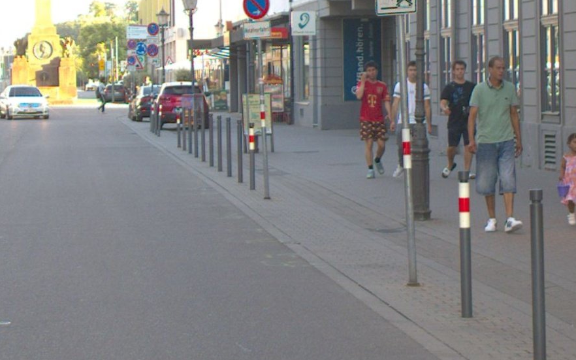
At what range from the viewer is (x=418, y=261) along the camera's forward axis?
19596mm

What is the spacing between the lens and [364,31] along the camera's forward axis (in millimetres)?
66028

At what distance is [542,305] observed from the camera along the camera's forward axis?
1555 centimetres

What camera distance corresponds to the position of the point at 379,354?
12821 mm

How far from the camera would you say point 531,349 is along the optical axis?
42.9ft

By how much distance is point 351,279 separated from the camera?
17.6 metres
